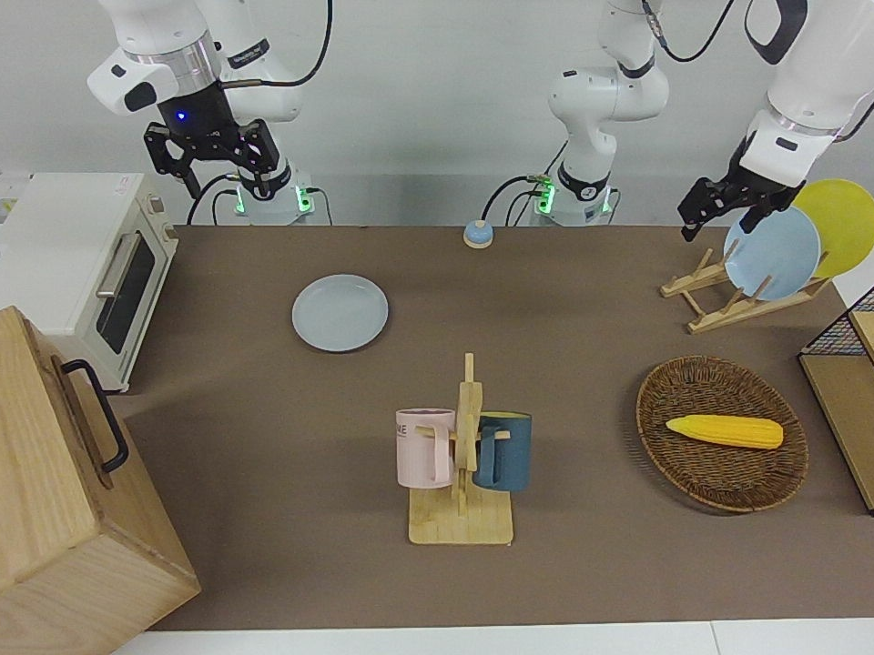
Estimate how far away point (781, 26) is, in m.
0.57
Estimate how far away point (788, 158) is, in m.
0.59
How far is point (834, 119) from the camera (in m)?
0.58
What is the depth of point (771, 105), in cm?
60.6
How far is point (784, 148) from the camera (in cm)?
59.6
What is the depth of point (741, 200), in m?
0.71
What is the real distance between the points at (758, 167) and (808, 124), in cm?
6.2
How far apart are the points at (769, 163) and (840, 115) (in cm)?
7.8
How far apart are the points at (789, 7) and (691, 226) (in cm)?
26.9
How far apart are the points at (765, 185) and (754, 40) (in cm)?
16.1
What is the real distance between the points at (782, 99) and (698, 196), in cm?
14.5
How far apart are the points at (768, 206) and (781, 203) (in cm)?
2.6
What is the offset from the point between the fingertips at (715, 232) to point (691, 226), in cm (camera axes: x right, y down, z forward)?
-5.2, -0.1, -3.8
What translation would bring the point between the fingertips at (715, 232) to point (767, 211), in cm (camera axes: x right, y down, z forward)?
5.2, -2.2, -3.9
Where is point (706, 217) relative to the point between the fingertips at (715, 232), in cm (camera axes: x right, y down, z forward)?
-4.2, -0.9, -5.9
